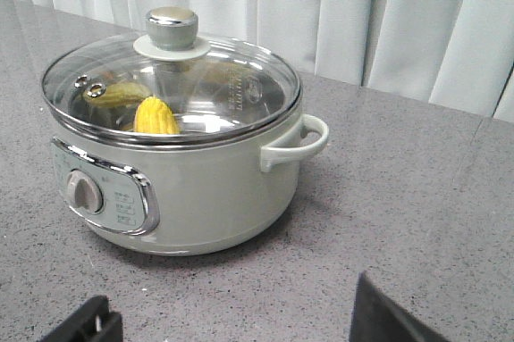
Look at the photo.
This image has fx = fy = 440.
left or right of the gripper, the round lid knob seen at (171,26)?
A: left
B: right
A: left
left or right of the gripper, the corn seen at (153,118)?
A: left
B: right
A: left
Estimate how much forward motion is left before the fingertips draw even with the round lid knob seen at (171,26).
A: 66.7 centimetres
B: 30.3 centimetres
C: 44.9 centimetres
B: 30.3 centimetres
Along the line the hand is pointing, how far ahead of the fingertips does the corn seen at (153,118) lie?
A: 75.2 centimetres
B: 35.7 centimetres
B: 35.7 centimetres
